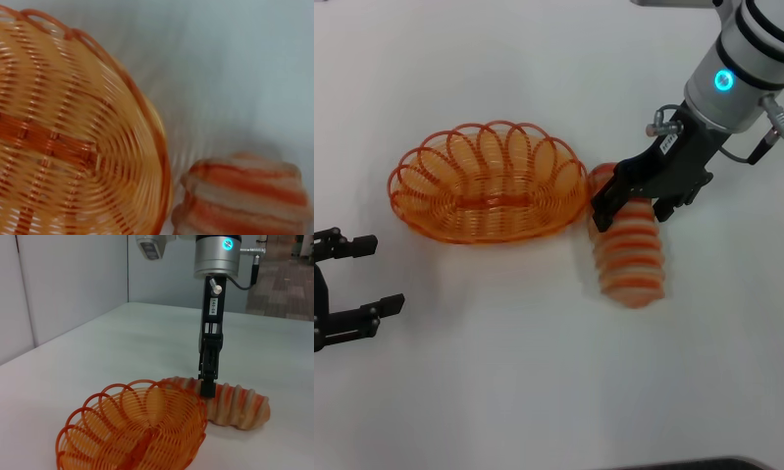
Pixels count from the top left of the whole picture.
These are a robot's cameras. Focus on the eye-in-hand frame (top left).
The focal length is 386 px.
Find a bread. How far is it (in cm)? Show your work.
Location: (243, 210)
Endpoints: (176, 206), (312, 206)
Span in the image = 312 - 176 = 136 px
True span: about 6.1 cm
Depth = focal length * true span / span in the image = 386 * 6.1 / 136 = 17.3 cm
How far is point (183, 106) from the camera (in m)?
0.210
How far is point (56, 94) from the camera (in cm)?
22.4
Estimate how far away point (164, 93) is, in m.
0.214
